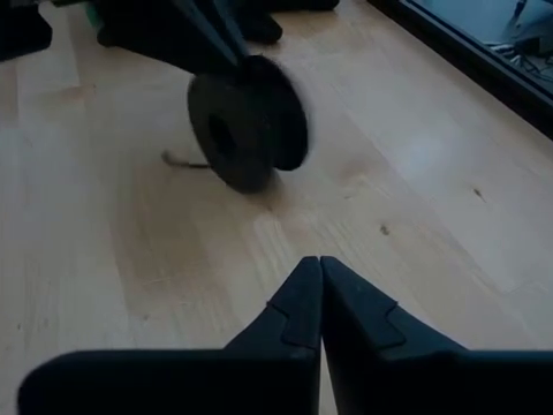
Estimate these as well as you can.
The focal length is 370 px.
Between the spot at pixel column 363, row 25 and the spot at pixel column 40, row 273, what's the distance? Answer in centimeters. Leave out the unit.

34.7

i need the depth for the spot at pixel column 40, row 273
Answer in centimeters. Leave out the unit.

18.5

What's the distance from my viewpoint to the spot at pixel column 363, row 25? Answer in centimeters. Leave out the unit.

37.0

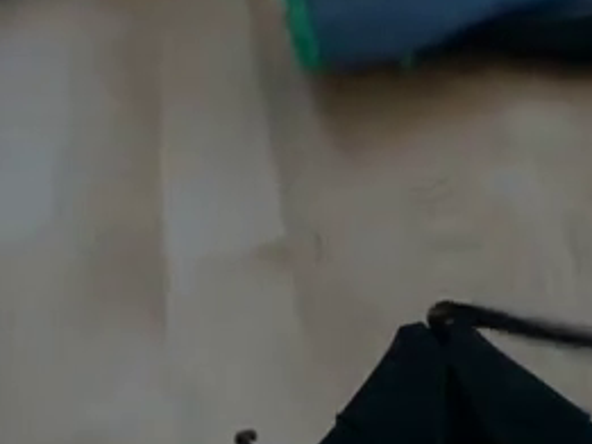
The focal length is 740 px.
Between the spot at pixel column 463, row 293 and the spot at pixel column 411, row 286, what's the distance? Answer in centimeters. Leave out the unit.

1.6

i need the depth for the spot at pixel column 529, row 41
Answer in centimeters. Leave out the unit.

26.7

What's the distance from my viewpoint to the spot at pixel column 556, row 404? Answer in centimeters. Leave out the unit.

7.5

